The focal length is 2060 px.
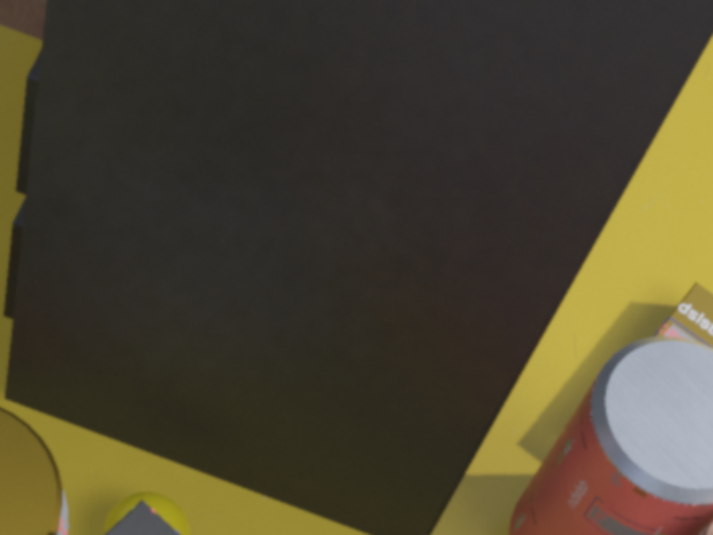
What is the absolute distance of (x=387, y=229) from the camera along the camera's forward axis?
638mm

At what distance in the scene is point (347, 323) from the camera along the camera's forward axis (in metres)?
0.69

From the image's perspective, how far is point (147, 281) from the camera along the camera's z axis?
0.71 metres

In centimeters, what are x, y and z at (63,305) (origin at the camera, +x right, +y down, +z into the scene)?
(-10.5, 1.4, 73.7)

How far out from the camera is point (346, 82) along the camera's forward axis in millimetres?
585

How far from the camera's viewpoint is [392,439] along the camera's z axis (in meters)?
0.74

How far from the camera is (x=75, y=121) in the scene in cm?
64.1

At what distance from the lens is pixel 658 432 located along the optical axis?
0.72m

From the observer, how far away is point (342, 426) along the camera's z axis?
74.7 cm

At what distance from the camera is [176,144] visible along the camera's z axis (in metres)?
0.64

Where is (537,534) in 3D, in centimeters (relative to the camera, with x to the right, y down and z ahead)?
(6.9, 10.2, 78.5)
